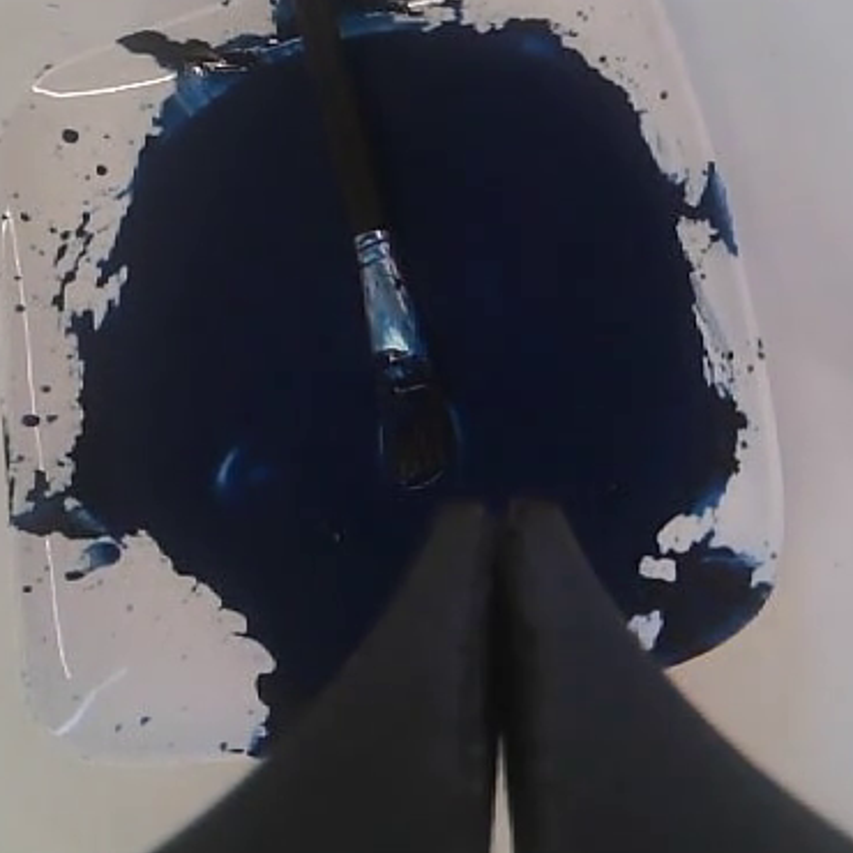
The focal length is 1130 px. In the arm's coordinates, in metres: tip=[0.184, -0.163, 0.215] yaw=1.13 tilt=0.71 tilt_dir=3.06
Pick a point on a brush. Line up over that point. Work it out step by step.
Brush: at (420, 443)
Spot straight below the gripper: (698, 618)
Error right in the picture ≈ -0.079 m
Error up in the picture ≈ 0.049 m
Picture right, in the arm's axes = (cos(yaw), sin(yaw)) = (cos(1.13), sin(1.13)) = (0.427, 0.904)
Picture up, in the arm's axes = (-sin(yaw), cos(yaw)) = (-0.904, 0.427)
Move = error right * picture right + error up * picture up = -0.079 * (0.427, 0.904) + 0.049 * (-0.904, 0.427) = (-0.078, -0.050) m
Goal = tip + move = (0.184, -0.163) + (-0.078, -0.050) = (0.106, -0.213) m
Length of the move = sqrt((-0.078)^2 + (-0.050)^2) = 0.093 m
Lined up before moving (within 0.02 m)? 0.093 >= 0.02, so no
